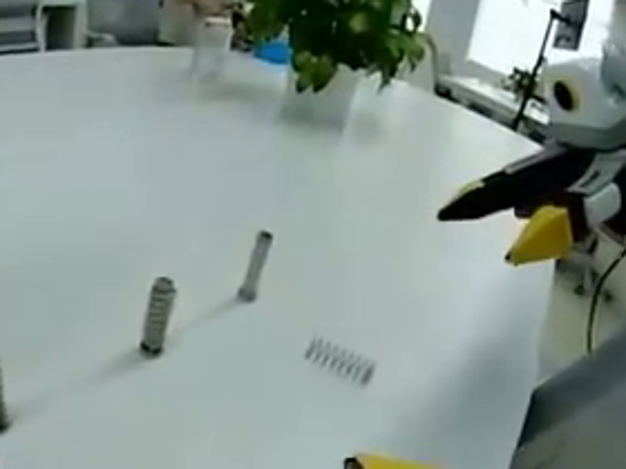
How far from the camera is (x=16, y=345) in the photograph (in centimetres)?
25.4

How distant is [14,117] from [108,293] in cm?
43.8

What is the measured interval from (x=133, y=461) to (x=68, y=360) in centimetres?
8.5

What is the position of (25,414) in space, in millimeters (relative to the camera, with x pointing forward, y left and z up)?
(215, 156, -104)

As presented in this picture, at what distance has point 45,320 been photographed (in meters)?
0.282

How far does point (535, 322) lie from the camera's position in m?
0.496

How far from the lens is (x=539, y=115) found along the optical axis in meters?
3.092

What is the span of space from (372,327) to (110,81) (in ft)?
2.470

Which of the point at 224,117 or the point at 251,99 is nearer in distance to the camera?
the point at 224,117

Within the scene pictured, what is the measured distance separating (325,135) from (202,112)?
231 millimetres

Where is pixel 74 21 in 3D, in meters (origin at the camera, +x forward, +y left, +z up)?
(2.517, 1.435, 1.401)

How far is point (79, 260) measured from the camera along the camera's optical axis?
0.350m

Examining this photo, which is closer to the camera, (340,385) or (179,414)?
(179,414)

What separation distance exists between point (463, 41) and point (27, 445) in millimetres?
5922

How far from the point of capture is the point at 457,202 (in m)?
0.370

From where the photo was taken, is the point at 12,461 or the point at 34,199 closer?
the point at 12,461

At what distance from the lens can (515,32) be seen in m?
4.872

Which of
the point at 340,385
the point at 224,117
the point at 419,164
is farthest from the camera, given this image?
the point at 419,164

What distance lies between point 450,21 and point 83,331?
19.416ft

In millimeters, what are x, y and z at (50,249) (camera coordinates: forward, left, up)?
(350, 217, -12)

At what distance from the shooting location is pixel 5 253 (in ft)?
1.062

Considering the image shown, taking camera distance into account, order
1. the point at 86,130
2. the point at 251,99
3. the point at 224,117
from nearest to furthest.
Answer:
the point at 86,130 → the point at 224,117 → the point at 251,99

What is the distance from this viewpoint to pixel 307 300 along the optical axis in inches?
15.79
